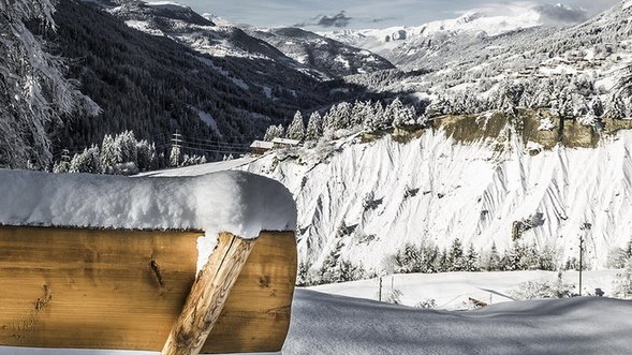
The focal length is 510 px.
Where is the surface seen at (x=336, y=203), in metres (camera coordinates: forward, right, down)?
(63.70, 1.50, 2.89)

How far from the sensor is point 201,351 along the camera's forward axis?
1.82 m

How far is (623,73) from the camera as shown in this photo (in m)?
4.50

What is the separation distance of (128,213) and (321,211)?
202ft

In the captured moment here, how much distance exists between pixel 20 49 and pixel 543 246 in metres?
59.8

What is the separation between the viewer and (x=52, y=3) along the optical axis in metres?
5.97

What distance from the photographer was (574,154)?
64.7m

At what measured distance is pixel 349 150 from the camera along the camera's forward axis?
2606 inches

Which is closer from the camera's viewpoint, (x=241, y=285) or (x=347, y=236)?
(x=241, y=285)

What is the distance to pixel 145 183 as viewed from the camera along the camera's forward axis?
1.43 metres

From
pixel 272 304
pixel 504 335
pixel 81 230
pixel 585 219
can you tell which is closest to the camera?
pixel 81 230

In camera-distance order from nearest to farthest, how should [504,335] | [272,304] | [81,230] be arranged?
[81,230] → [272,304] → [504,335]

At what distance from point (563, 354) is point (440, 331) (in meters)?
0.75

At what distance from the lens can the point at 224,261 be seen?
153 centimetres

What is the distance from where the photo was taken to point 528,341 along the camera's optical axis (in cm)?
410

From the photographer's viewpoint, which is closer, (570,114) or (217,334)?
(217,334)

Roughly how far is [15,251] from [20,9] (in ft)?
17.9

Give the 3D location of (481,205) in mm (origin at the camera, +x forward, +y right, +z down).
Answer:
(62100, 16909, 2773)

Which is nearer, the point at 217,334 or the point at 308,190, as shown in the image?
the point at 217,334

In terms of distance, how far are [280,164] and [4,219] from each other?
6509 centimetres

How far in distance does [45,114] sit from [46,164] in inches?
38.7

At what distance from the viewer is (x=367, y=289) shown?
128 feet

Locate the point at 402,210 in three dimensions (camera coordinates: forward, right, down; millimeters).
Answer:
(62942, 8886, 3579)
